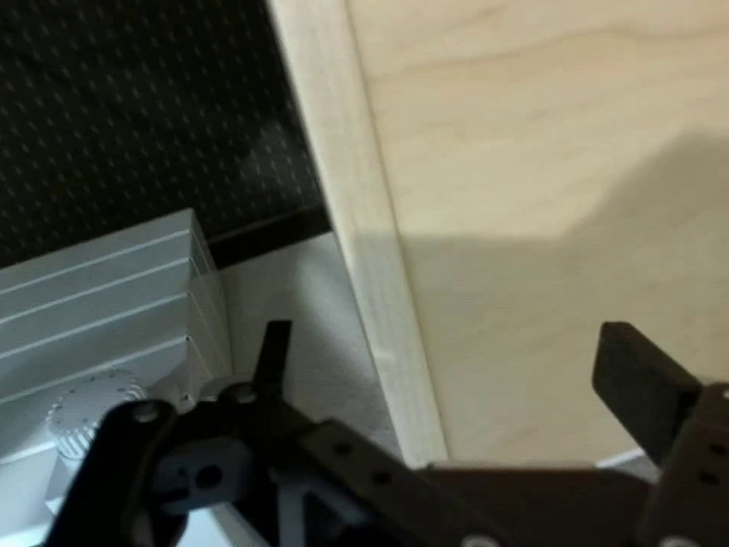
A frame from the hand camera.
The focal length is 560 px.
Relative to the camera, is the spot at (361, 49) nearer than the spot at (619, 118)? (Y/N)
Y
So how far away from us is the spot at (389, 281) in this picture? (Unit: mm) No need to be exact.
~187 millimeters
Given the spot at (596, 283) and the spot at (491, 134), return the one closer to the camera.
The spot at (491, 134)
